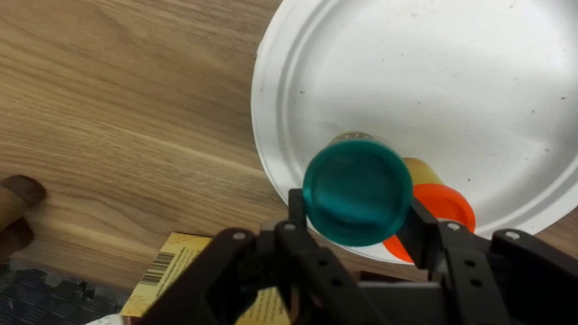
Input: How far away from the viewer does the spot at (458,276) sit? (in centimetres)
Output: Roughly 9.1 centimetres from the viewpoint.
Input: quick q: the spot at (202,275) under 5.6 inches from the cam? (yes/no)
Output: Yes
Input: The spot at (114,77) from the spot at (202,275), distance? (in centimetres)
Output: My estimate is 18.2 centimetres.
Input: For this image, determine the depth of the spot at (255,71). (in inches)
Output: 7.5 inches.
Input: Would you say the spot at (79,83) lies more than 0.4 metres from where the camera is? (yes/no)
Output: No
